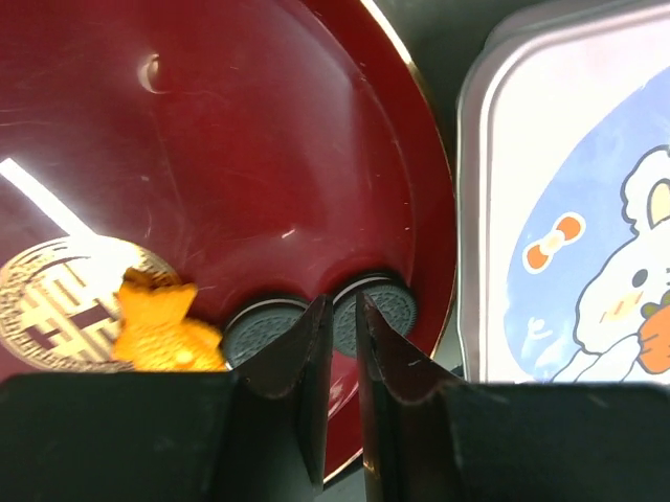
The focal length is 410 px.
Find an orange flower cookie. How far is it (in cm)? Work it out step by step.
Position in the image: (159, 340)
Edges: (122, 319), (213, 327)
Apparent size = sqrt((213 - 122)^2 + (327 - 319)^2) = 91 px
Physical size ≈ 3.5 cm
Depth = focal length * physical size / apparent size = 410 * 3.5 / 91 = 15.8 cm
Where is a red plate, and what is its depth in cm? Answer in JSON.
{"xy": [252, 140], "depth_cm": 15.0}
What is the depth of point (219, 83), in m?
0.137
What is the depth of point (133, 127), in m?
0.136
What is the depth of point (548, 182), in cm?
12.8
